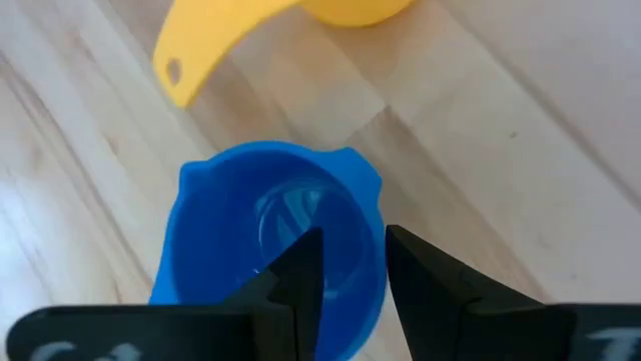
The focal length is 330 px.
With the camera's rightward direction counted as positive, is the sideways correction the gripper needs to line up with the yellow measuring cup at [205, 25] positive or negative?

Negative.

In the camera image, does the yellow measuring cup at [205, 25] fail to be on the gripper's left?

No.

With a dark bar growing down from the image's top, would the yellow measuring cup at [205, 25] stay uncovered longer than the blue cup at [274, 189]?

No.

